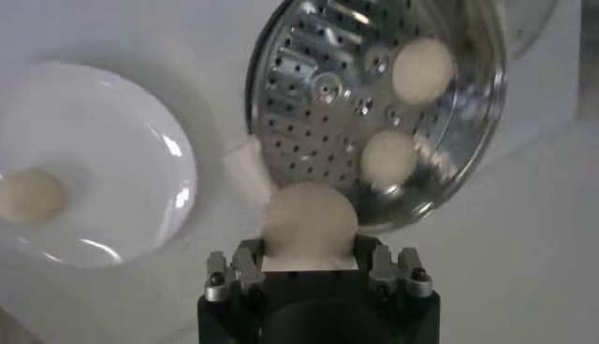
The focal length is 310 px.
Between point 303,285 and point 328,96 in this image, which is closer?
point 303,285

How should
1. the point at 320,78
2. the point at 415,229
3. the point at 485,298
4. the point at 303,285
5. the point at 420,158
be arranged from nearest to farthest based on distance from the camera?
the point at 303,285 → the point at 320,78 → the point at 420,158 → the point at 415,229 → the point at 485,298

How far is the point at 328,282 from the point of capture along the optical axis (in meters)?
0.161

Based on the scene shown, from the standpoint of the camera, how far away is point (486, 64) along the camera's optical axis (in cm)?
36.7

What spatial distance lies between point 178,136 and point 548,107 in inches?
30.06

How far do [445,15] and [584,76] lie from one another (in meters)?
0.527

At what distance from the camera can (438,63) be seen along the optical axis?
367mm

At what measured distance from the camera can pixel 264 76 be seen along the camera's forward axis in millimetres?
344

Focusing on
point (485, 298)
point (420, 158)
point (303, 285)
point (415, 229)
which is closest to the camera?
point (303, 285)

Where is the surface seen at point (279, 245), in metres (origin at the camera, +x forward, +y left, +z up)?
(0.223, 0.016, -0.049)

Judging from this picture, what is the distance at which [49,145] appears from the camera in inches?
17.42

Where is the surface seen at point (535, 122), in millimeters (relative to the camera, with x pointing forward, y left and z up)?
(675, -518, 121)

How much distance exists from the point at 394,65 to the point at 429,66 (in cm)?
4.1

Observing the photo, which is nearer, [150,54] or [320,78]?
[320,78]

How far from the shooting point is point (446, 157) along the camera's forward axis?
0.413 meters

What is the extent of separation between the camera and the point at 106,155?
0.468 meters

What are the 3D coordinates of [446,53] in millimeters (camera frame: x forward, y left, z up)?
(372, -176, 150)

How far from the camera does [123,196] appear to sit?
0.495 meters

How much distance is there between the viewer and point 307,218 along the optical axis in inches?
8.81

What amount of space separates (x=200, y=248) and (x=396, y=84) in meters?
0.435

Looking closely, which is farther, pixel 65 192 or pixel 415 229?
pixel 415 229

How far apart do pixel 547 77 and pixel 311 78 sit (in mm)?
576

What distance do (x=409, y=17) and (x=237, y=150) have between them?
0.264 metres
